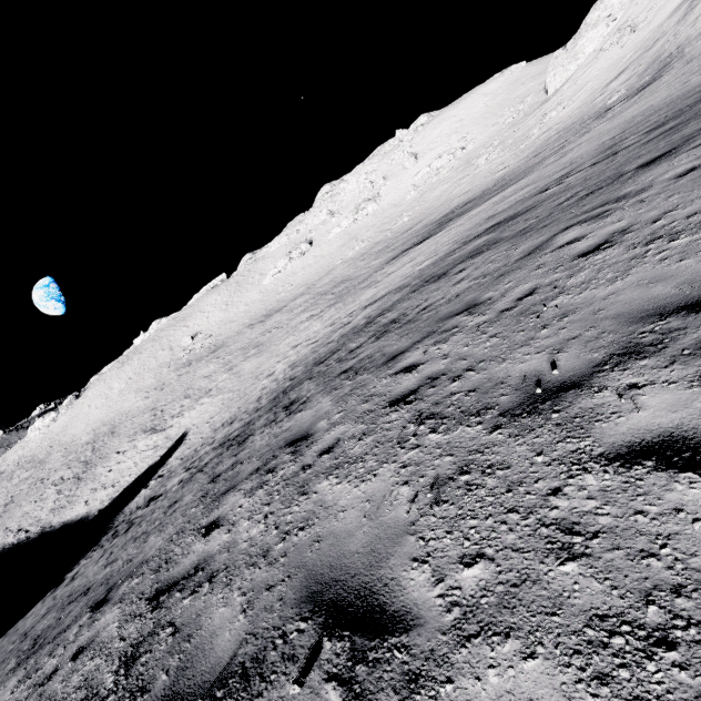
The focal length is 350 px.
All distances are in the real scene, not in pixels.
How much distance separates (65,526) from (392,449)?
3607 centimetres

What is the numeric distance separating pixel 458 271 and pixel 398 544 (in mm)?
9504

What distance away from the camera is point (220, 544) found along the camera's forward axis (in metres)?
4.94

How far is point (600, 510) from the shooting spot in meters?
2.21

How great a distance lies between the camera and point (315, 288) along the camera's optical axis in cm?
5138

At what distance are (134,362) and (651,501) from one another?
269 ft

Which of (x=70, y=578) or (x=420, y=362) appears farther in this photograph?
(x=70, y=578)

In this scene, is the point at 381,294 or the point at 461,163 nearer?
the point at 381,294

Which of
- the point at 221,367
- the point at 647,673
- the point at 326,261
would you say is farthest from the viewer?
the point at 326,261

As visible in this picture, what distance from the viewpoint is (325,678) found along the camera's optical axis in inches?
89.2

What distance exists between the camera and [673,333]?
124 inches

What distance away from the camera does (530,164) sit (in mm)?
30751

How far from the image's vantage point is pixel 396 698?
1951mm

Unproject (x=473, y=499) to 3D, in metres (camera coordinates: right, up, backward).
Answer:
(0.97, -1.18, -2.82)

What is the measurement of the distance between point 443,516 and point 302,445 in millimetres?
3692

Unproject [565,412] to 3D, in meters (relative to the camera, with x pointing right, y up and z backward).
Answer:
(1.86, -0.53, -3.07)

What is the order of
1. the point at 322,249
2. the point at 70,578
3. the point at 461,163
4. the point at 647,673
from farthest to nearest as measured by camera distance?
the point at 322,249 → the point at 461,163 → the point at 70,578 → the point at 647,673

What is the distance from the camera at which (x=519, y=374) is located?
13.2 feet

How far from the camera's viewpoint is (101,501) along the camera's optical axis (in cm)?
2911

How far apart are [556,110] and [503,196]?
30.0m

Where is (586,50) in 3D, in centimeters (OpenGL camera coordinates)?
(2908, 3707, -4352)

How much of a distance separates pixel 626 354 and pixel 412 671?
3087 mm

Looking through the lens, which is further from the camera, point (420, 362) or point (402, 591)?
point (420, 362)
